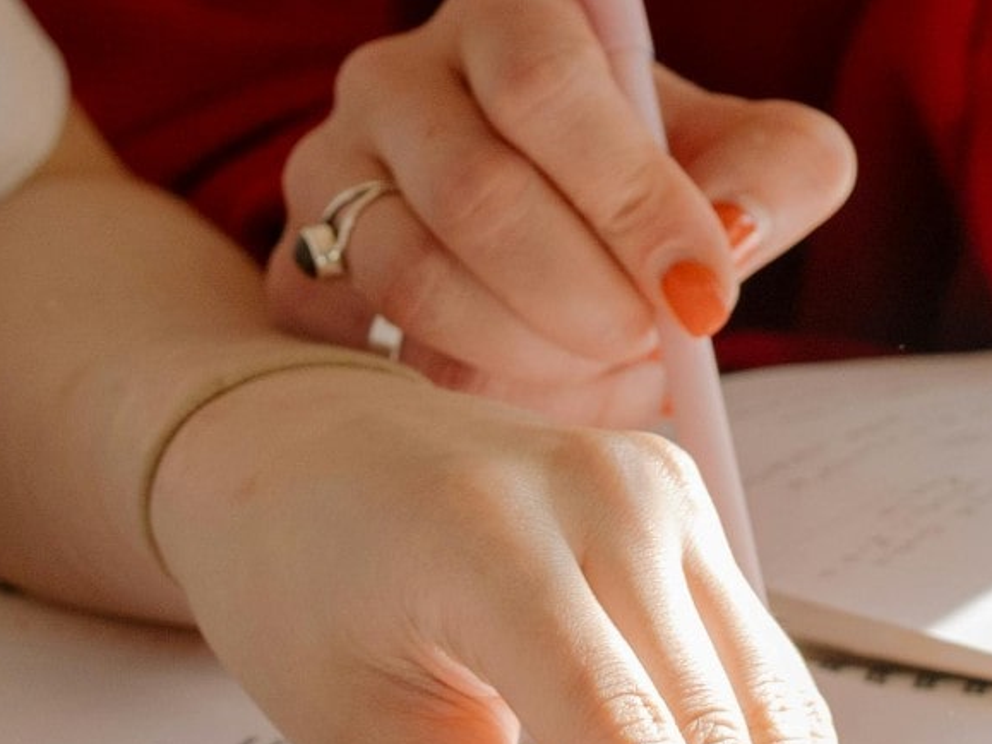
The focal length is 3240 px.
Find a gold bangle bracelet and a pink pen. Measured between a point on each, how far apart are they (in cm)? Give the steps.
Gold bangle bracelet: at (232, 386), depth ≈ 56.7 cm
Pink pen: at (634, 72), depth ≈ 59.5 cm
Difference across the image ≈ 9.0 cm
Depth difference = 59.5 - 56.7 = 2.8 cm
Total distance = sqrt(difference across the image^2 + depth difference^2) = sqrt(9.0^2 + 2.8^2) = 9.4 cm
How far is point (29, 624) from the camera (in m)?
0.599
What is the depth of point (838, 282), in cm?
77.7
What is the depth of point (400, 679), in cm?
50.1
